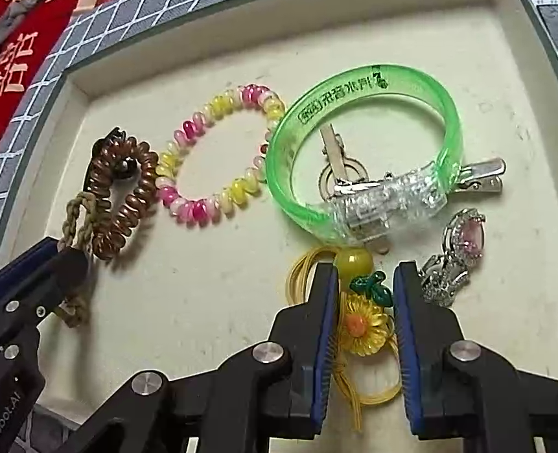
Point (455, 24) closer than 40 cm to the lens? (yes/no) yes
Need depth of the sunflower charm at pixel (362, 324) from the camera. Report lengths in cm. Its depth is about 11.5 cm.
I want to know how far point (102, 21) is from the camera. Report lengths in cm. Roughly 34.9 cm.
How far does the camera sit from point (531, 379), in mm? The depth is 66 mm.
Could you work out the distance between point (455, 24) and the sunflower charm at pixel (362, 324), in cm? About 14.9 cm, straight-line.
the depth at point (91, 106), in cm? Looks like 26.8 cm.
